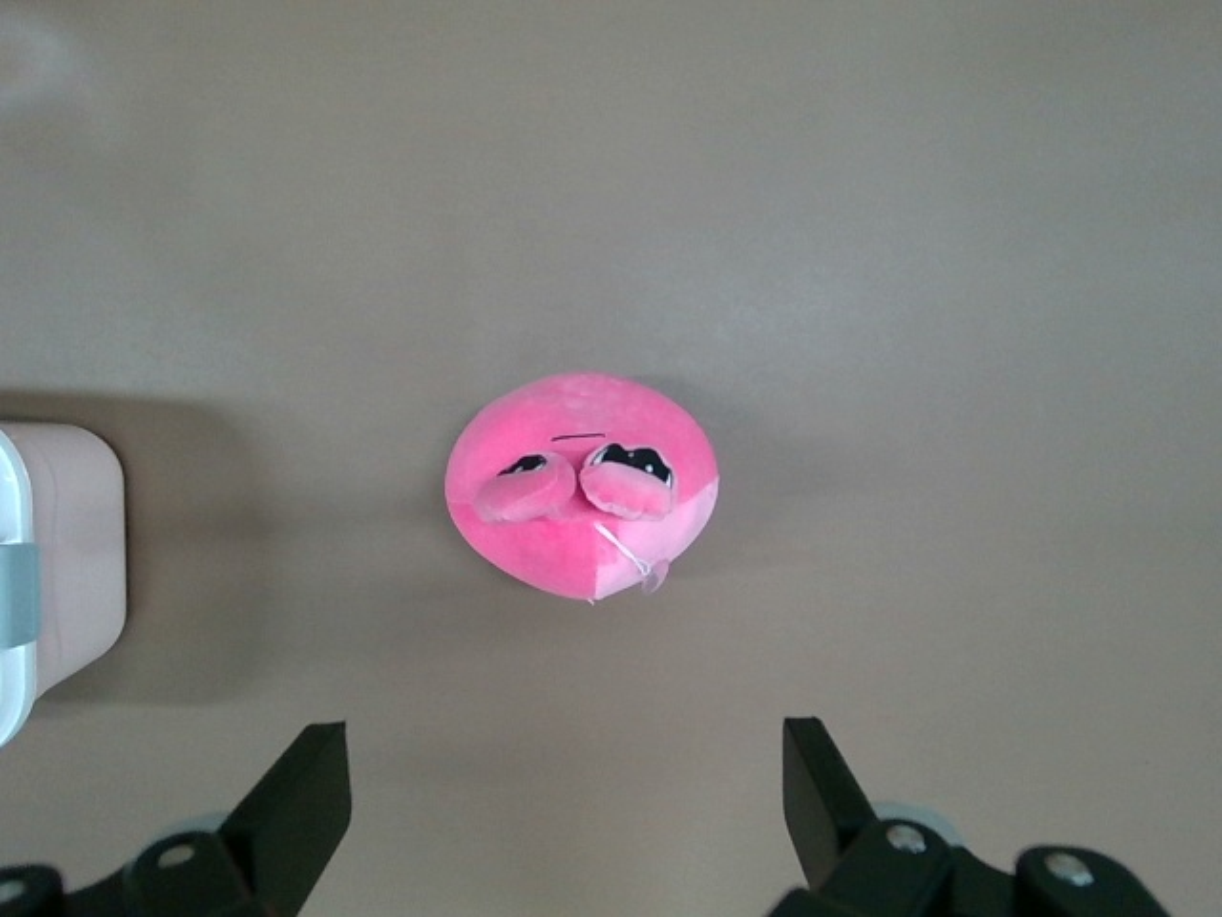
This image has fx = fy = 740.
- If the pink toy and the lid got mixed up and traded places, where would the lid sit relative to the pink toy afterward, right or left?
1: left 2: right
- 2
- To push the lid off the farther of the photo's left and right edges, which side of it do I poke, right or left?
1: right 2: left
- 2
